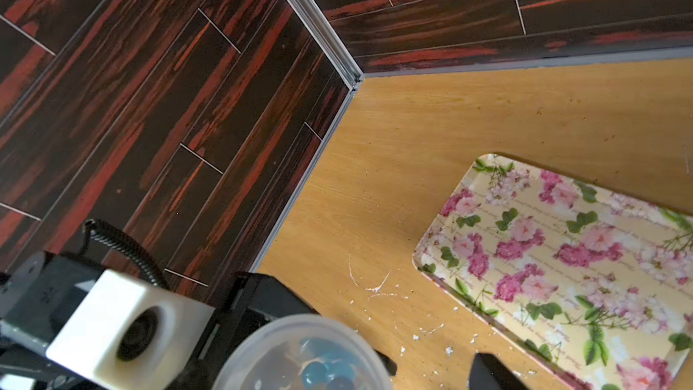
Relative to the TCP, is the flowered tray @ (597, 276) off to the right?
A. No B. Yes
B. Yes
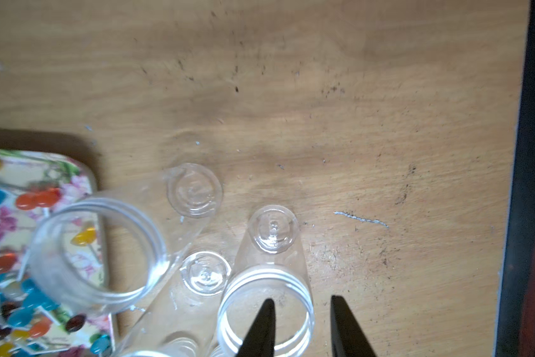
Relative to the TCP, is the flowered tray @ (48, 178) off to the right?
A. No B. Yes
A. No
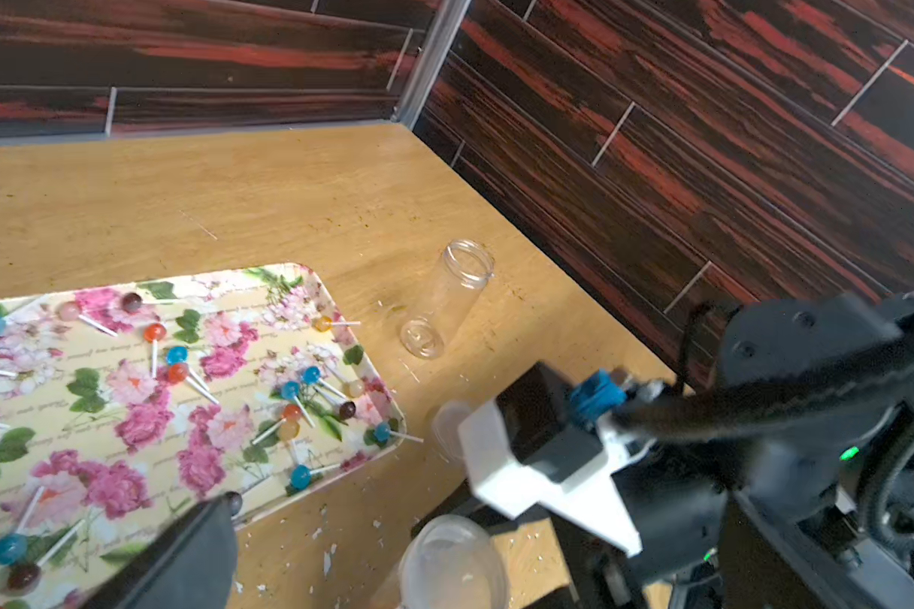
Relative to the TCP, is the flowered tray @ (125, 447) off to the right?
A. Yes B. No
B. No
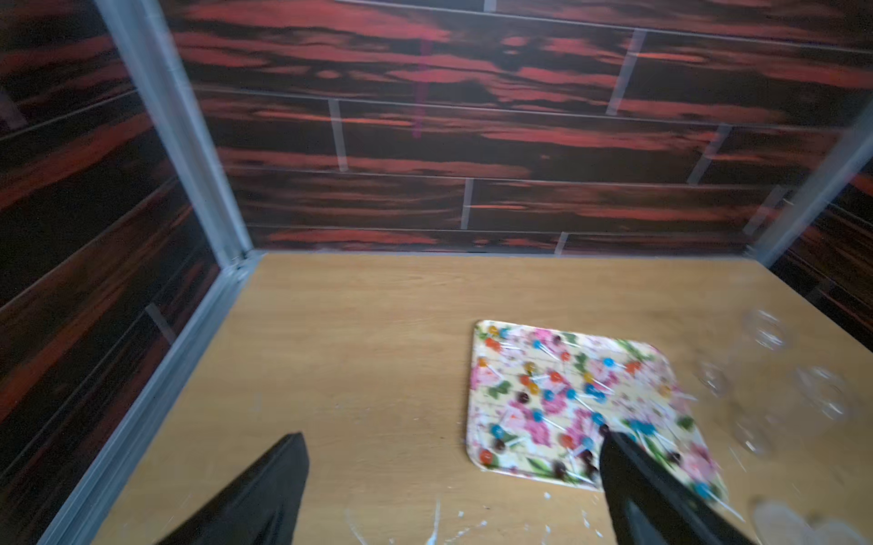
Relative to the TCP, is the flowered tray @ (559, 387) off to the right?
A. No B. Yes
B. Yes
